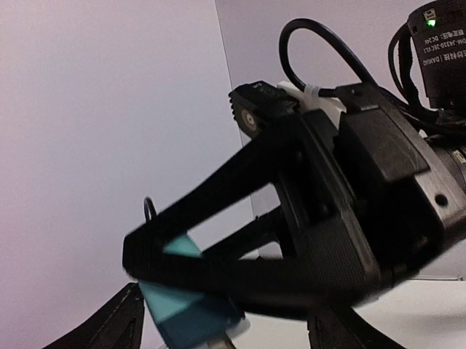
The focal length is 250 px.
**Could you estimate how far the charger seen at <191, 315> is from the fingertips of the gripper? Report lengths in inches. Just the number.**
1.0

